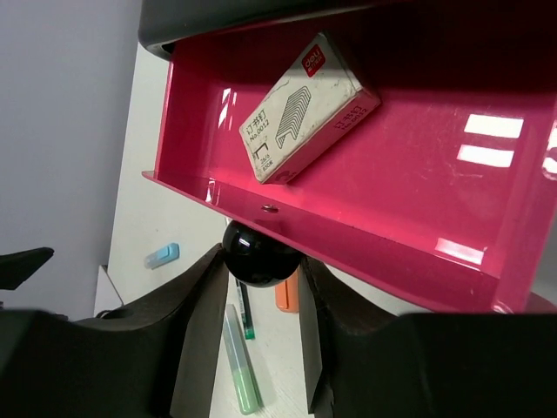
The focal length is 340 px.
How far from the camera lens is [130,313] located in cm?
7.4

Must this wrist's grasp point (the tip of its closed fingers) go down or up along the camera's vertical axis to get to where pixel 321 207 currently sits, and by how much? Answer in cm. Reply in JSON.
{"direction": "up", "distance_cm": 1.9}

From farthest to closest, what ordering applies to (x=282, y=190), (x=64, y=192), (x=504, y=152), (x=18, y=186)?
(x=64, y=192)
(x=18, y=186)
(x=282, y=190)
(x=504, y=152)

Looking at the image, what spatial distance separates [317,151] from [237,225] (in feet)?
0.137

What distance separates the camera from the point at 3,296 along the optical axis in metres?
0.752

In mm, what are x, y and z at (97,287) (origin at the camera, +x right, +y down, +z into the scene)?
(-465, 189, 870)

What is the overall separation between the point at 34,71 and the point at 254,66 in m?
0.711

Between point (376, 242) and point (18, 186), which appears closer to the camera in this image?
point (376, 242)

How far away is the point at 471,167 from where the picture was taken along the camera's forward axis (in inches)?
3.75

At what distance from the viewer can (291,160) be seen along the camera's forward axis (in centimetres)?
13.2

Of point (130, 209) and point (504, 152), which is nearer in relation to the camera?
point (504, 152)

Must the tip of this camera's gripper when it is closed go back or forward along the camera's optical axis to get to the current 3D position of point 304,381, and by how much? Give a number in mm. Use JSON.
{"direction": "forward", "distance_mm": 168}

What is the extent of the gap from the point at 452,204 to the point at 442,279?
0.023 m

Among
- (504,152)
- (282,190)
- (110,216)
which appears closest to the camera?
(504,152)

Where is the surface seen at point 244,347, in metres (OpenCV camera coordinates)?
(-0.039, 0.153, 0.388)

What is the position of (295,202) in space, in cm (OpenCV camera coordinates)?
(0.7, -0.5, 14.9)

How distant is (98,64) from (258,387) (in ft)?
2.356

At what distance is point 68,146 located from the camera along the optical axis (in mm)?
735

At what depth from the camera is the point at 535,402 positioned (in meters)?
0.029

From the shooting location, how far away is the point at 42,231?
0.757 m

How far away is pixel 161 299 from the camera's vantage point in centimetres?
8.6

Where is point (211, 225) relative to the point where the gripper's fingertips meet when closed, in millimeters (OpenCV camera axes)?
(-84, -1, 306)

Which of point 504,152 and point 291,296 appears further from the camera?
point 291,296

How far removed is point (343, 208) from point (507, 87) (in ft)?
0.206

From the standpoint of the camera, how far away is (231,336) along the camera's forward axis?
1.281ft

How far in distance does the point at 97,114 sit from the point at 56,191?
193 mm

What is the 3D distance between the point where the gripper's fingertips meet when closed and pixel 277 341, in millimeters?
229
